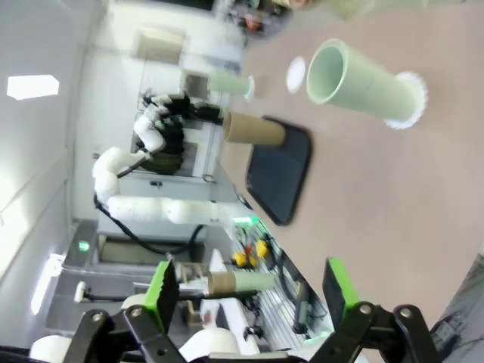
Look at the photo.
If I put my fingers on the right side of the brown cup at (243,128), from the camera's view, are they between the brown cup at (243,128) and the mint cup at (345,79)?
yes
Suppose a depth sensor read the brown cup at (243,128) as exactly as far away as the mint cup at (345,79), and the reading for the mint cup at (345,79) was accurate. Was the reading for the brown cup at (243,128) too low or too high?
too low
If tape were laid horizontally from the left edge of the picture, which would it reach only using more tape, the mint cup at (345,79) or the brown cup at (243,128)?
the mint cup
